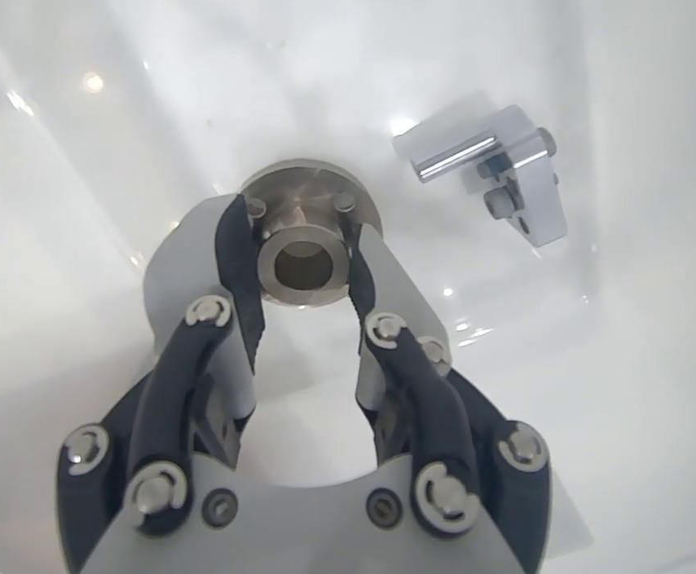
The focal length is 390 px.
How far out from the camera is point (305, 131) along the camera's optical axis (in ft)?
0.404

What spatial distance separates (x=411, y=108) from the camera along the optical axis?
12.4 centimetres

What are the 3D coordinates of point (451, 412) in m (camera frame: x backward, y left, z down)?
(-0.079, -0.019, 0.023)

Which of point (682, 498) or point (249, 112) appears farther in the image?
point (682, 498)

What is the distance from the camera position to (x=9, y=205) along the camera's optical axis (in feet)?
0.394

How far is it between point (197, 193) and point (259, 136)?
0.099 feet

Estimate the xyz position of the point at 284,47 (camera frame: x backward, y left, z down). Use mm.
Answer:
(-108, 19, -72)

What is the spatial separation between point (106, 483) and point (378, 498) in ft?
0.155

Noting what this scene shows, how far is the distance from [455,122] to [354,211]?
0.044 m

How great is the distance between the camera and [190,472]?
0.065 meters

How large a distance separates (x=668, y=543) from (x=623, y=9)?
41.3 centimetres

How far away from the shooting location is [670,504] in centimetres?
30.4

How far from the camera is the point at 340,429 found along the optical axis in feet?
0.657

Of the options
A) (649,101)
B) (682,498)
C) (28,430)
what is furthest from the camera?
(682,498)

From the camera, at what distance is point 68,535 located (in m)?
0.061

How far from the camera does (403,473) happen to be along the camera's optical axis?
0.071 m

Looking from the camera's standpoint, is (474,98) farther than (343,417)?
No
